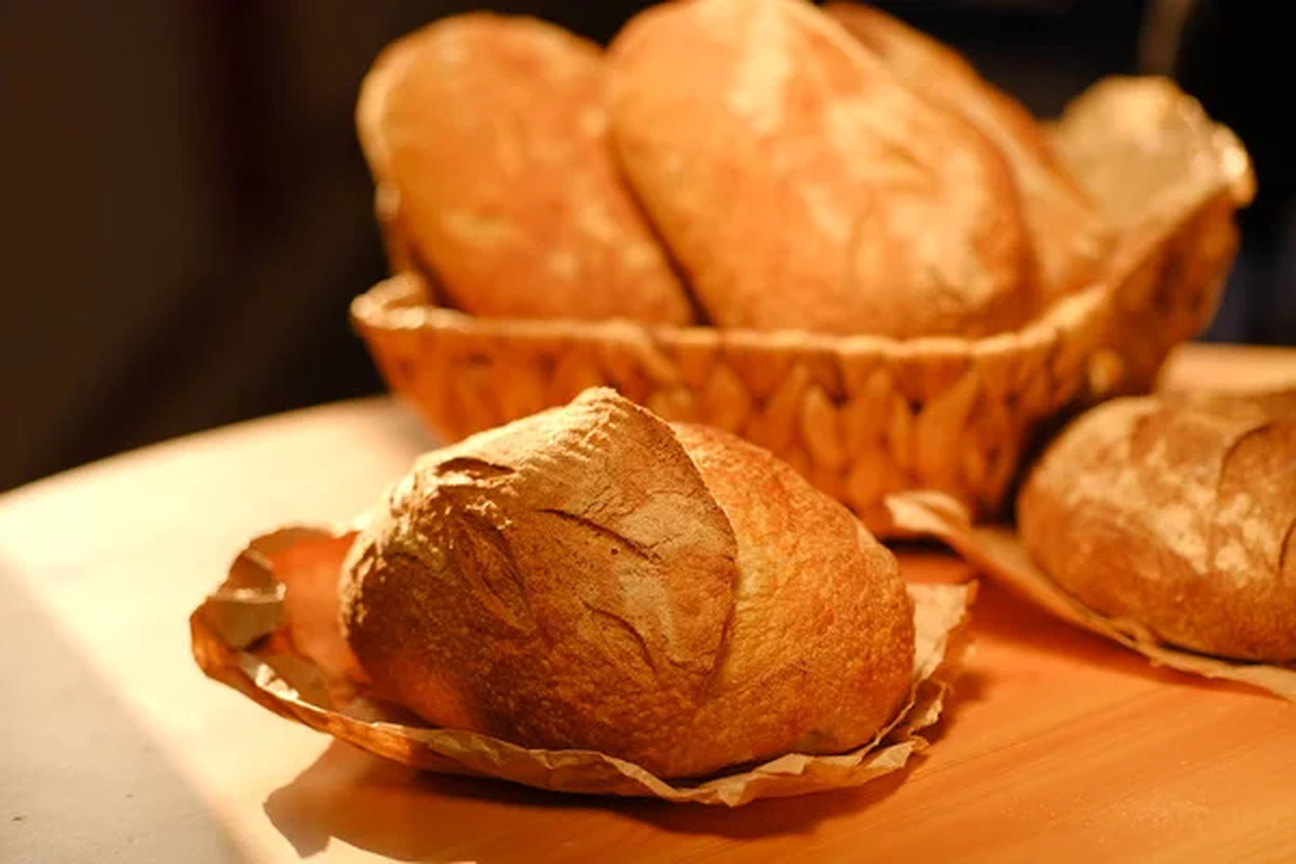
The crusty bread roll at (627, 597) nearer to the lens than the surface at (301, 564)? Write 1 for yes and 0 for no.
1
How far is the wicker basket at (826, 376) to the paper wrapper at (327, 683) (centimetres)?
about 20.8 centimeters
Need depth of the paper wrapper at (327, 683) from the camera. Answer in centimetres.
about 66.3 centimeters
